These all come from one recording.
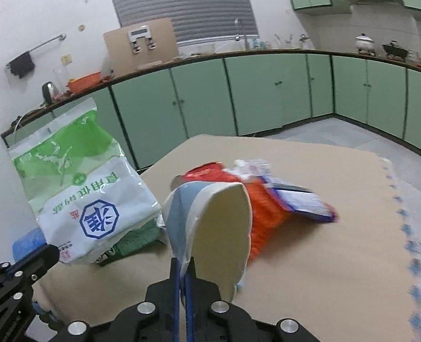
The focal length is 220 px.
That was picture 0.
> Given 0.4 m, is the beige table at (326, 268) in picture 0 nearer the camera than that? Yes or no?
Yes
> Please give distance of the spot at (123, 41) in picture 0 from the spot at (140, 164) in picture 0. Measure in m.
1.03
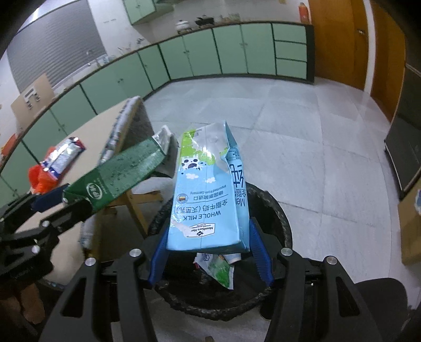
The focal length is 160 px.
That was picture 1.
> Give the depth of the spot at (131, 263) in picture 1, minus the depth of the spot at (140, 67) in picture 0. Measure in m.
-1.52
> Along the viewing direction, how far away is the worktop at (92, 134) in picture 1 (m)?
0.37
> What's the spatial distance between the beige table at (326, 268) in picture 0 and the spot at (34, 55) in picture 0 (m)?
2.35
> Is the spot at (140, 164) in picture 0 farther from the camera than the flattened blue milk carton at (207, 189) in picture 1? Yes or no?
Yes
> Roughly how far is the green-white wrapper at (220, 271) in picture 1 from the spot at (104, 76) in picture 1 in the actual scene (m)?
2.15
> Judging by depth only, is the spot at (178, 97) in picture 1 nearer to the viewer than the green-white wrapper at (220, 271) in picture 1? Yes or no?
No
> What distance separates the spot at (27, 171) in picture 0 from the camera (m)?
0.18
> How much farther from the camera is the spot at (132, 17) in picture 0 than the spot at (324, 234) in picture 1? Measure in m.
1.11
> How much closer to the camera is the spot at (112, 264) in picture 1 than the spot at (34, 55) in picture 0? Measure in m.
1.27
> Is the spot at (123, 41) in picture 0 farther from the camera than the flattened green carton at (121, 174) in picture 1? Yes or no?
Yes
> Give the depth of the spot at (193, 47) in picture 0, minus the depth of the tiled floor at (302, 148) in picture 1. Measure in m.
1.12
